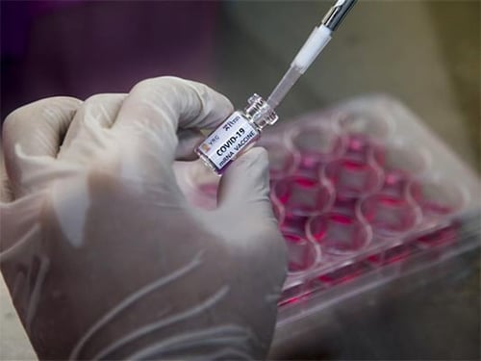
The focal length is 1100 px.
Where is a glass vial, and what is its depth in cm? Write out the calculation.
Location: (236, 134)
Opposite edges: (205, 163), (268, 105)
Size in pixels = √((268 - 205)² + (163 - 105)²) = 86 px
True size ≈ 3.3 cm
Depth = focal length × true size / size in pixels = 1100 × 3.3 / 86 = 42.2 cm
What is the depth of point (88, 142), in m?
0.39
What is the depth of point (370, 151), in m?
0.62
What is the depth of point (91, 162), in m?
0.39
